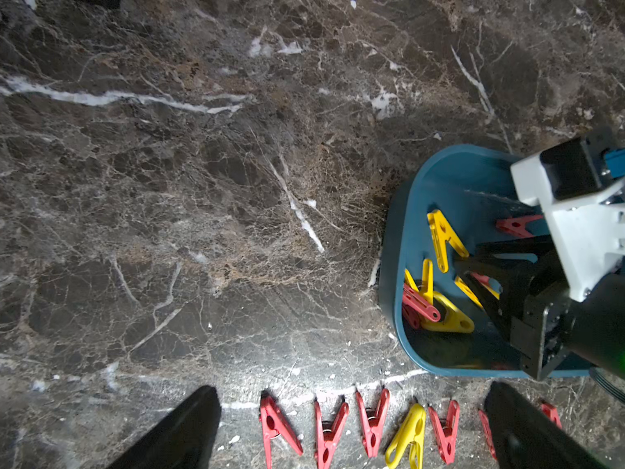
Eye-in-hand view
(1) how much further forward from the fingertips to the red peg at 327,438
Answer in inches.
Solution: 3.2 in
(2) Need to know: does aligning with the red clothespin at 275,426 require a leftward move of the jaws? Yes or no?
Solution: Yes
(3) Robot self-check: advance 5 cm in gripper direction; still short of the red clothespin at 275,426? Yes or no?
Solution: Yes
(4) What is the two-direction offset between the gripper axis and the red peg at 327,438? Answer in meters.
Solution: 0.019 m to the left, 0.169 m down
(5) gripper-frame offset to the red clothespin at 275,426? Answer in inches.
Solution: 2.4 in to the left, 5.7 in down, 3.0 in forward
